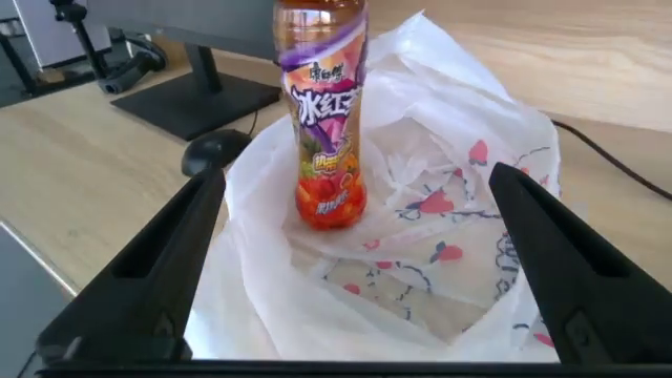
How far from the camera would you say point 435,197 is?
0.903 ft

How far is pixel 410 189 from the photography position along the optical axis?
0.28 metres

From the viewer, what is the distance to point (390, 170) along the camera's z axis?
0.976ft
